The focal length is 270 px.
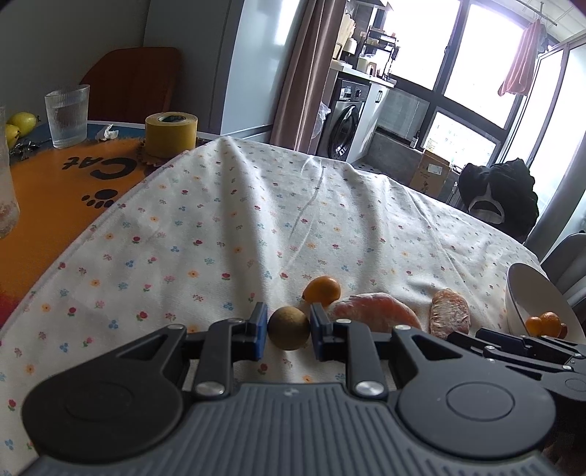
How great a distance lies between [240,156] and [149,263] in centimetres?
22.1

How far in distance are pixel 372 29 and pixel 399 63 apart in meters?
0.445

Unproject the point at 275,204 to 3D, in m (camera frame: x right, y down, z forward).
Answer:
(-0.017, -0.045, 0.307)

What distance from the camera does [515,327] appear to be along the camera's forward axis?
0.678ft

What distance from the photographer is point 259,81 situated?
85.9 centimetres

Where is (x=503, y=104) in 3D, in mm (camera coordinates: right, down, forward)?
(2023, -1336, 1729)

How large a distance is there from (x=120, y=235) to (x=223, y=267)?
0.328 feet

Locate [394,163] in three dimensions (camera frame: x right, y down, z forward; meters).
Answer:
(1.060, -0.822, 2.547)

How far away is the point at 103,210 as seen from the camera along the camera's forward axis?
236 millimetres

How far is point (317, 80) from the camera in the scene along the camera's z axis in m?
1.052

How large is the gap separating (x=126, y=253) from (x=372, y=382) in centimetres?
21.0

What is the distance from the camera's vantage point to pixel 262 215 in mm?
263

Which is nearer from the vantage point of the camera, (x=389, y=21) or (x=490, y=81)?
(x=490, y=81)

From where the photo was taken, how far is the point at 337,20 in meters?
0.873

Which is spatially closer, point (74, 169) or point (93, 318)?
point (93, 318)

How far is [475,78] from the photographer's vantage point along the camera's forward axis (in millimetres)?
1769

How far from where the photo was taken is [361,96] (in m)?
1.689

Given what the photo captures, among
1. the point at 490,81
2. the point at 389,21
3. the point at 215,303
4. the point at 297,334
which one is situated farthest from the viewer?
the point at 389,21

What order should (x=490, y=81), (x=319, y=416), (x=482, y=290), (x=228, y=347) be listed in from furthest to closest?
(x=490, y=81), (x=482, y=290), (x=228, y=347), (x=319, y=416)

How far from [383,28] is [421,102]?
0.881 metres

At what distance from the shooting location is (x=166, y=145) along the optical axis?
337 mm

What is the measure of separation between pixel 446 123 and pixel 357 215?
2.644m

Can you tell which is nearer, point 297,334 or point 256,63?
point 297,334
